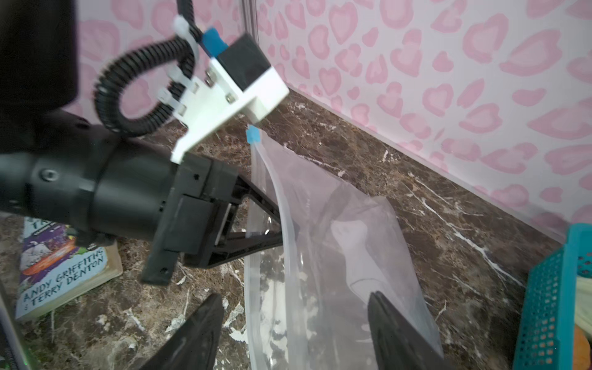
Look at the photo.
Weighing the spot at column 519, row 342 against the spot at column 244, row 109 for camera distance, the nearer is the spot at column 244, row 109.
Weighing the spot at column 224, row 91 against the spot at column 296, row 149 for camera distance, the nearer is the spot at column 224, row 91.
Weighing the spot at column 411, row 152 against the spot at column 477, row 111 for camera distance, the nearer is the spot at column 477, row 111.
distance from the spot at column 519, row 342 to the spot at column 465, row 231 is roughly 17 centimeters
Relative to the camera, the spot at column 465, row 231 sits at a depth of 42 centimeters.
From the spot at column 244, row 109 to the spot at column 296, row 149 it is 37 centimeters.
